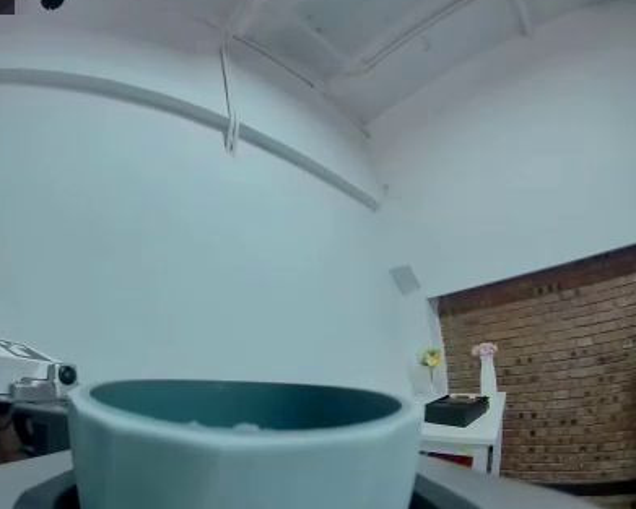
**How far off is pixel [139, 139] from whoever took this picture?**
approximately 721 millimetres

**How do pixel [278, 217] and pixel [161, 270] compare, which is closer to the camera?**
pixel [161, 270]

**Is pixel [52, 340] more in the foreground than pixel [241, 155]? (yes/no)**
yes

